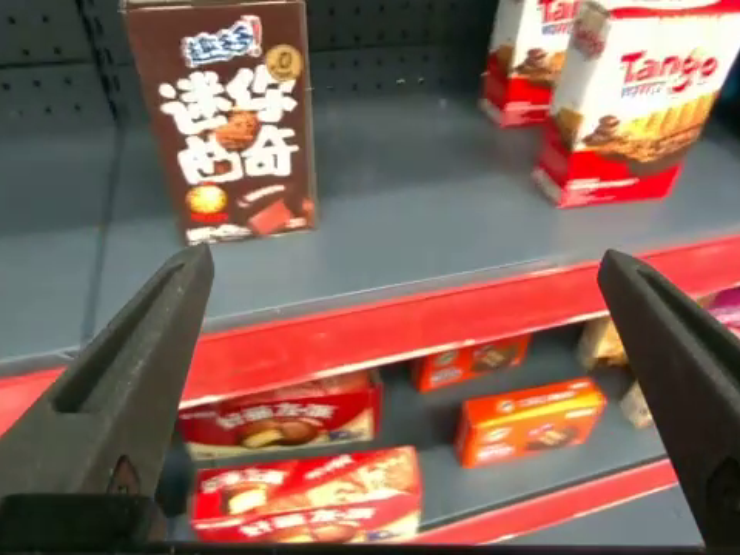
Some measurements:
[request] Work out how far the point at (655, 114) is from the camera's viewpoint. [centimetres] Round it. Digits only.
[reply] 35
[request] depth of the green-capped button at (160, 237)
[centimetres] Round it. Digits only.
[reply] Green-capped button not found
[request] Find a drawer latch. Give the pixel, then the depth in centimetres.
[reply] No drawer latch in view
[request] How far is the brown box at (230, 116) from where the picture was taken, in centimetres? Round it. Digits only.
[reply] 29
